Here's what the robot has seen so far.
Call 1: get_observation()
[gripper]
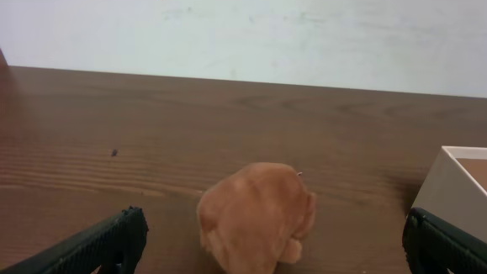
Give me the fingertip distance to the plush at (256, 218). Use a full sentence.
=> Distance from the claw tips to the plush at (256, 218) is estimated at 12cm.
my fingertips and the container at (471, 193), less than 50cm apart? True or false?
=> True
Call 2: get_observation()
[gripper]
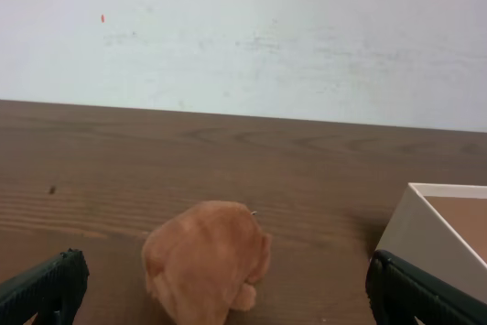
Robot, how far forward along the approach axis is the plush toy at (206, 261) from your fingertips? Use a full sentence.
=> Only counting the approach direction, the plush toy at (206, 261) is forward of the fingertip plane by 9cm.
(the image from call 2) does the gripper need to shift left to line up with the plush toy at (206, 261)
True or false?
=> True
